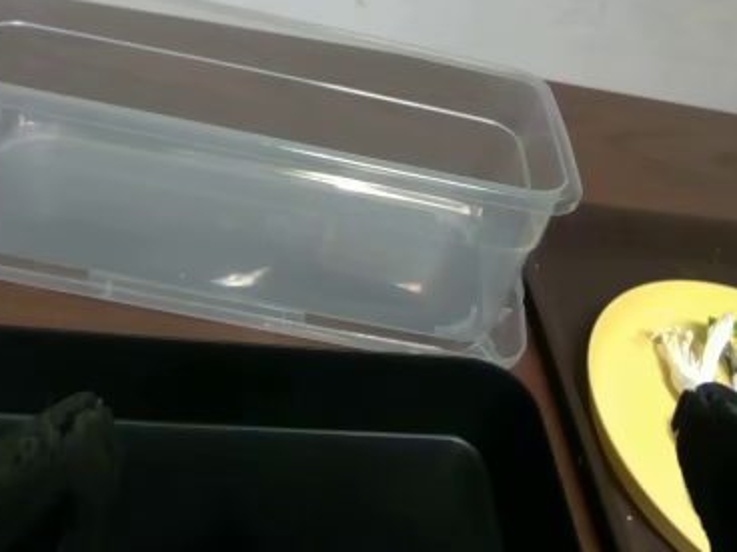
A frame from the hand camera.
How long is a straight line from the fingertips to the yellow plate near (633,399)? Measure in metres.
The yellow plate near (633,399) is 0.256 metres away.
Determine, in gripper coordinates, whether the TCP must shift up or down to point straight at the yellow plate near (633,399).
Shift down.
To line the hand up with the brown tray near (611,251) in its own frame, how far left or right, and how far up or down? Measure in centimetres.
You'd move 13.9 centimetres to the right and 14.2 centimetres down.
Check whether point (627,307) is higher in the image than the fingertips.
Yes.
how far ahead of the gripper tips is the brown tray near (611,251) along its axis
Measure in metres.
Roughly 0.283 metres.
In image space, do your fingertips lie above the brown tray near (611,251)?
No.
